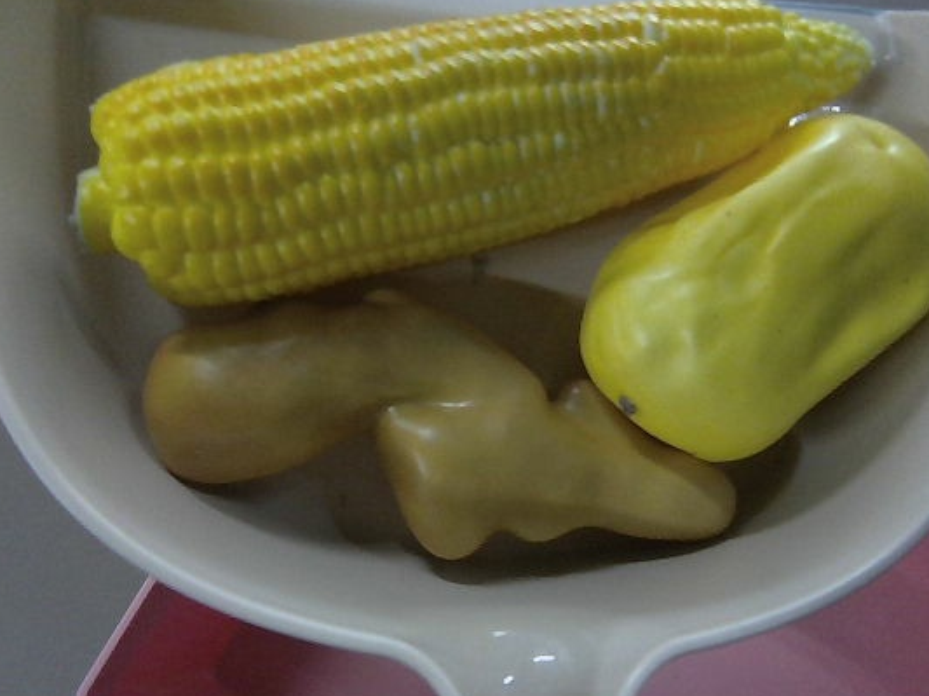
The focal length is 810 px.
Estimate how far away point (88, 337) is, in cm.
18.5
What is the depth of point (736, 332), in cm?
17.2
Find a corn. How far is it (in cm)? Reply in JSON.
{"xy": [305, 168], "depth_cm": 16.8}
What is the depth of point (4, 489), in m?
0.431
